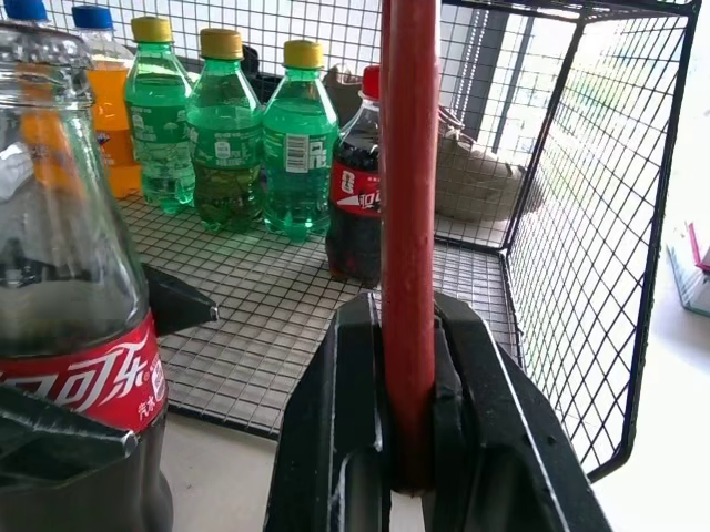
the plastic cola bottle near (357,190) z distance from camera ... 28.3 centimeters
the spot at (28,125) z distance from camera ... 10.8 centimeters
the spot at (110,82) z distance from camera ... 36.3 centimeters
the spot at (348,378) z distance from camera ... 6.4 centimeters
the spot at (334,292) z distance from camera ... 32.6 centimeters
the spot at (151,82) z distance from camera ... 34.2 centimeters
